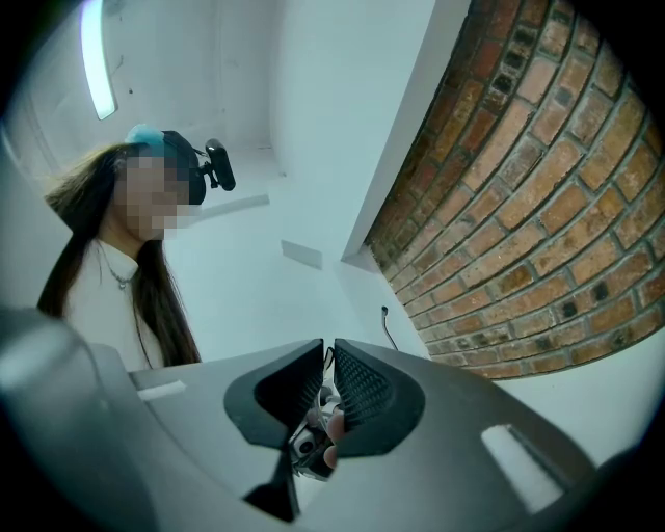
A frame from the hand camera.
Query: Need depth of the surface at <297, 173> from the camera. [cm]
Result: Approximately 87.8 cm
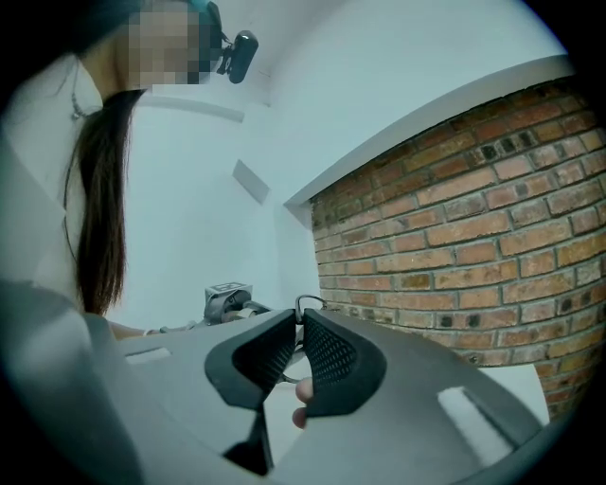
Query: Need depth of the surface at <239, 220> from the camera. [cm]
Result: Approximately 63.5 cm
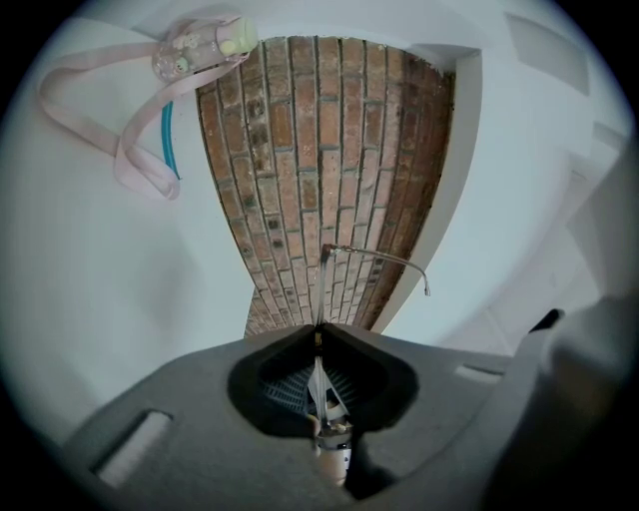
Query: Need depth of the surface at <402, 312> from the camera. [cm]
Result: Approximately 72.7 cm
